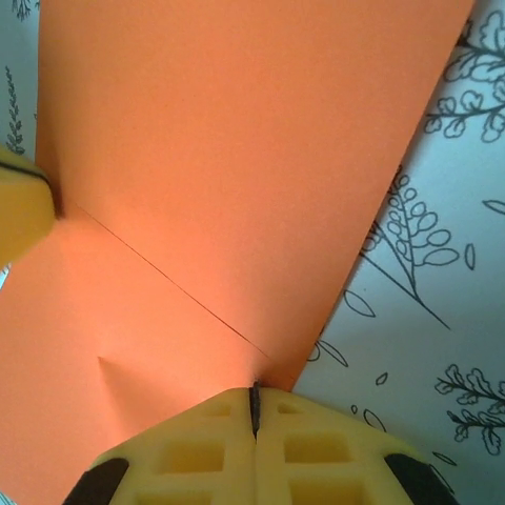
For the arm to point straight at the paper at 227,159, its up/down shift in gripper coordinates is 0.05 m up.
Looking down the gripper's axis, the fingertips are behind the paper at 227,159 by 0.01 m.
